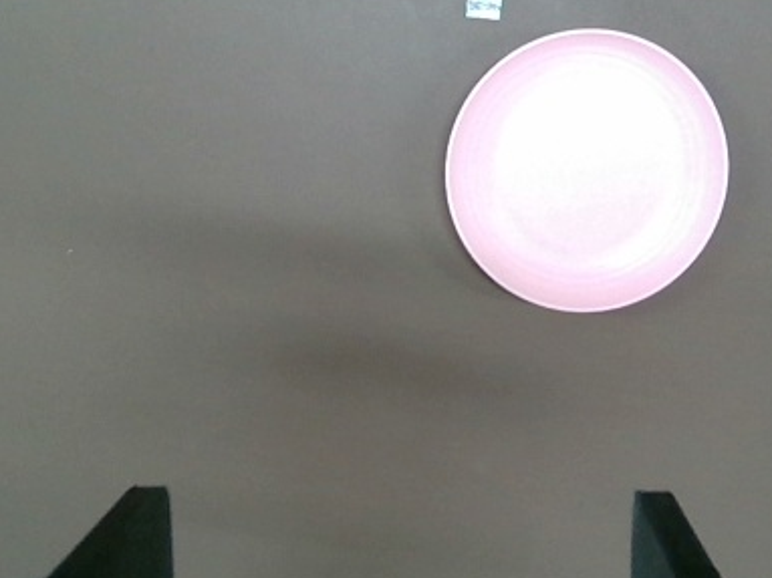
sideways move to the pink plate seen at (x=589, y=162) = Right by 10.7 cm
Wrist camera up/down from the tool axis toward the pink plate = Up
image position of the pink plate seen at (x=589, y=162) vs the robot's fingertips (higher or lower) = Higher
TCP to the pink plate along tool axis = 40.4 cm
